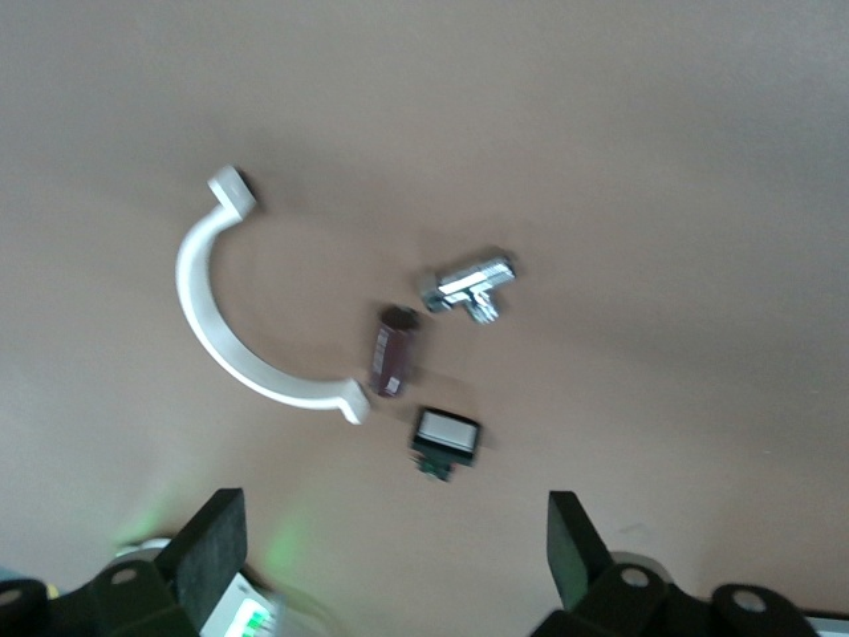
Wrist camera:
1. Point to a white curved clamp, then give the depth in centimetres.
column 222, row 337, 39 cm
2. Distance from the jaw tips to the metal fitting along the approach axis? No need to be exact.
16 cm.
